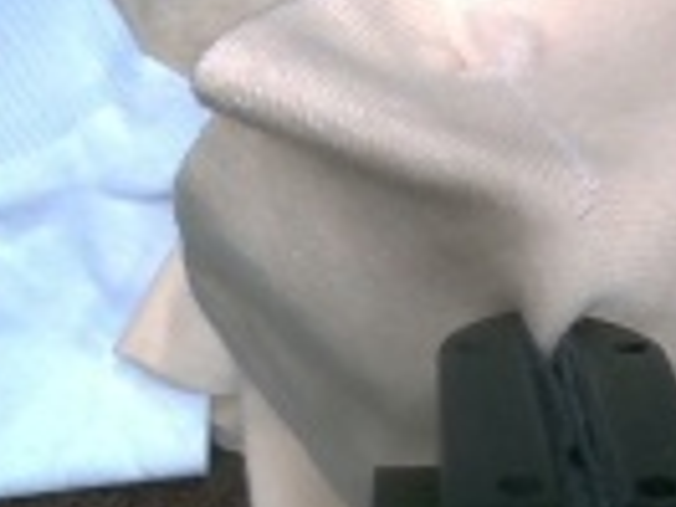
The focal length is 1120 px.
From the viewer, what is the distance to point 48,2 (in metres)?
0.318

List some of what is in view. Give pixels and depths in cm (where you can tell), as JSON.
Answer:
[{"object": "white cloth", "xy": [38, 273], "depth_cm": 32.8}, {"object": "peach sock", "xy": [581, 151]}]

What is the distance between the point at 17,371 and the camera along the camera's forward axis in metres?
0.320

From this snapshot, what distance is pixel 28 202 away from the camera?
12.82 inches

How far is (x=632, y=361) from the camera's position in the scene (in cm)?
9.9

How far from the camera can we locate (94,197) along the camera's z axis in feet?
1.076

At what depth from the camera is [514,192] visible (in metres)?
0.109

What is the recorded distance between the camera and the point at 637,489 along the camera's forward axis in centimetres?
7.9

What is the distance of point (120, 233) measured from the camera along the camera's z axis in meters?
0.329
